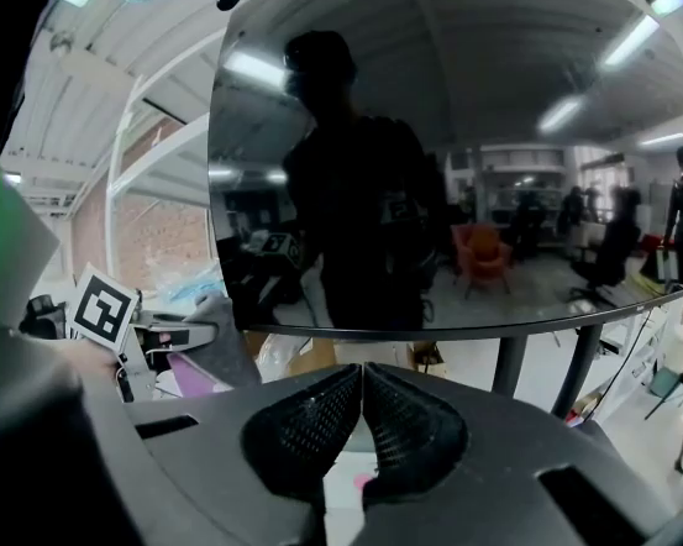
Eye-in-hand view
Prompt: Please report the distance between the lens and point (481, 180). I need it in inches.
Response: About 5.4 in.

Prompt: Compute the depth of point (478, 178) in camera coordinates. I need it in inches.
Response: Its depth is about 5.4 in.

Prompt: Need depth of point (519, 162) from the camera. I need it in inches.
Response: Somewhere near 4.6 in.

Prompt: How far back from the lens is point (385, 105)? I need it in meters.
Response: Around 0.149 m.

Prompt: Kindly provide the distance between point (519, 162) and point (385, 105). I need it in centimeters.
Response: About 14.5 cm, straight-line.

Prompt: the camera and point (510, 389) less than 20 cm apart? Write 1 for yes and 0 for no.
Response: 0

